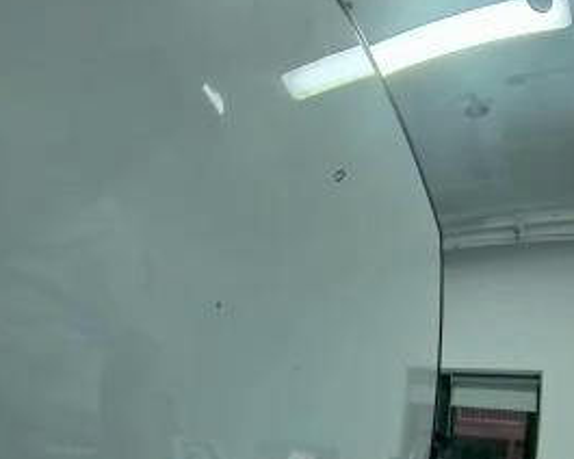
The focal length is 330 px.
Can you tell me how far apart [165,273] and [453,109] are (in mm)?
2667

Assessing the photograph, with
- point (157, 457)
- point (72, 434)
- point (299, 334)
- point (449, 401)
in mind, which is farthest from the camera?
point (449, 401)

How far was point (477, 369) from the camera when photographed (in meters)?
2.188

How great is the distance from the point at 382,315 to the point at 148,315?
0.306m

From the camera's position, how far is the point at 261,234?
19.9 cm

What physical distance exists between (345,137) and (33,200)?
30.9 centimetres

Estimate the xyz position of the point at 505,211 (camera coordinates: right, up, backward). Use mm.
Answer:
(1730, 246, -2504)

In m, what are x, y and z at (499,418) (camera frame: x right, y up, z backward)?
(1.693, -1.303, -2.008)

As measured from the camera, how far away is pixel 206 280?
6.06 inches

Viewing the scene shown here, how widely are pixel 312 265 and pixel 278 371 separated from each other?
0.288 ft

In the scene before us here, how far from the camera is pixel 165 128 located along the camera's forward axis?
0.509 ft

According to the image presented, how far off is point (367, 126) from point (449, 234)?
98.22 inches

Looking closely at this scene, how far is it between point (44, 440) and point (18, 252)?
0.207ft

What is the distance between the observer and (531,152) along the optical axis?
91.31 inches

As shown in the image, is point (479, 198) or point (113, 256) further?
point (479, 198)

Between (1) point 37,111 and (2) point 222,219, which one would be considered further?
(2) point 222,219

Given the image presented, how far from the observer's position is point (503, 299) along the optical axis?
2.351 meters

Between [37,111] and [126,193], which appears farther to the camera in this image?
[126,193]

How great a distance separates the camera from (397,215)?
1.620ft

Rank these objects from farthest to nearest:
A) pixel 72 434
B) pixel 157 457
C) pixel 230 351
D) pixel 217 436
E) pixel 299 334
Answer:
pixel 299 334 > pixel 230 351 > pixel 217 436 > pixel 157 457 > pixel 72 434

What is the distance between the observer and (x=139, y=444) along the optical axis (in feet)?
0.327

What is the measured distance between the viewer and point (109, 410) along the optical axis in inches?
3.76

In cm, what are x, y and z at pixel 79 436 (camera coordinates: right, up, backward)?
(-7.3, -6.6, -8.3)
